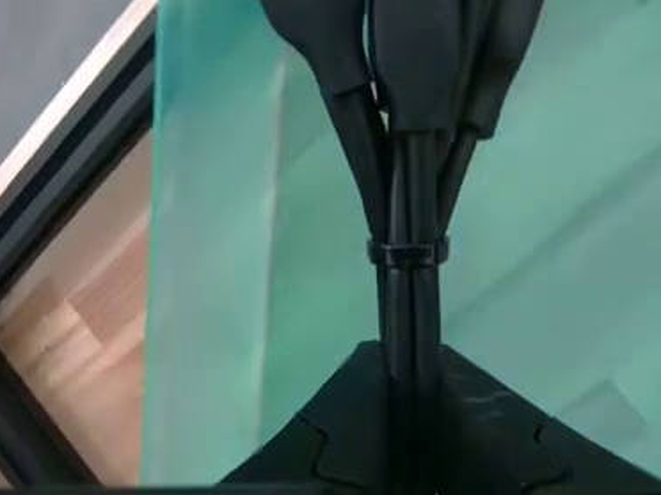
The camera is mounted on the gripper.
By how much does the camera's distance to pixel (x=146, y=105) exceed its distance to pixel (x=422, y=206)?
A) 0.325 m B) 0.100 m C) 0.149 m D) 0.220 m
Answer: C) 0.149 m
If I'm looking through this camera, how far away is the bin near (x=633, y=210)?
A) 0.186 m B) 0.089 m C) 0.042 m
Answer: A) 0.186 m
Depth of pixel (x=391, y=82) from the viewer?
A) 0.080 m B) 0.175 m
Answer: A) 0.080 m
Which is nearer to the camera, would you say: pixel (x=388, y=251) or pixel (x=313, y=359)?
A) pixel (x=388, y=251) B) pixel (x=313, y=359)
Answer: A) pixel (x=388, y=251)
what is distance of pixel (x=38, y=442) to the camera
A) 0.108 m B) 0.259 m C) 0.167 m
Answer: B) 0.259 m
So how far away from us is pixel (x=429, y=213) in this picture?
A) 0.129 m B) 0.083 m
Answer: B) 0.083 m
